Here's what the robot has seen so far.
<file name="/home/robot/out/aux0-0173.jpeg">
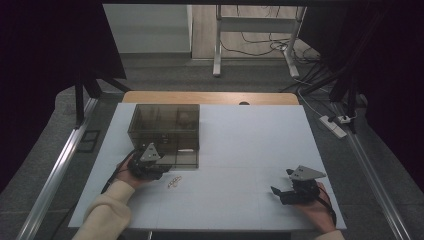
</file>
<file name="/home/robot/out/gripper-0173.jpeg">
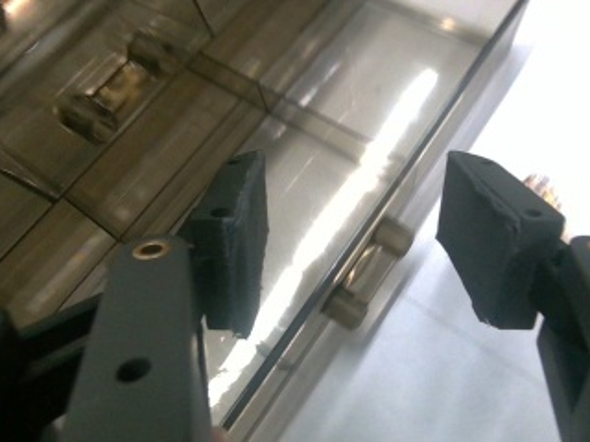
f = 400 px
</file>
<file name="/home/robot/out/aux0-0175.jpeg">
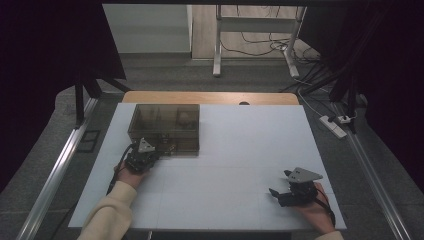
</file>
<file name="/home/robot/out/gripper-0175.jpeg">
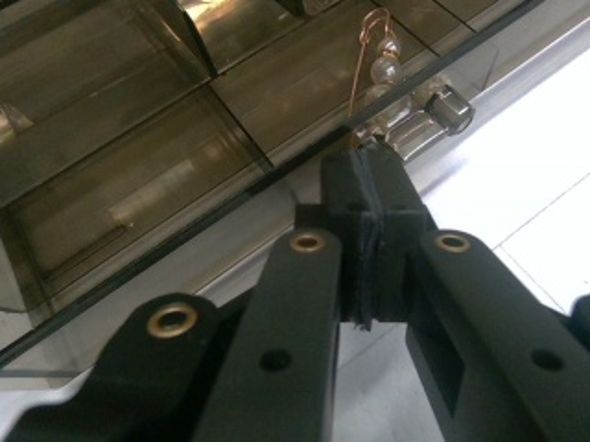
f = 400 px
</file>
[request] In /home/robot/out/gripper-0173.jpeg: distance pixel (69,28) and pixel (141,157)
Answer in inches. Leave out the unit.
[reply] 1.7
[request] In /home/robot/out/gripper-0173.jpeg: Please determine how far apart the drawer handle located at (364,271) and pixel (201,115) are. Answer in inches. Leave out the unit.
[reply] 3.2
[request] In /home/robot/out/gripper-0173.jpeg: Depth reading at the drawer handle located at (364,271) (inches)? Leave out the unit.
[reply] 4.5
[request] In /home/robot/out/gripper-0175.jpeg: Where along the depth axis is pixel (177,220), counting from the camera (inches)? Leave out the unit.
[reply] 5.0
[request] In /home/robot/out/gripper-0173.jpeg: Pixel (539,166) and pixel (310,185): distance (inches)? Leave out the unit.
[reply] 3.2
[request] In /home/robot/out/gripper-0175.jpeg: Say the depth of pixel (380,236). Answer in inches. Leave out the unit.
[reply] 3.1
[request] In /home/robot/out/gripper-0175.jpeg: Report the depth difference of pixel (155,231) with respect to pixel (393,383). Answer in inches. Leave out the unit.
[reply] 1.1
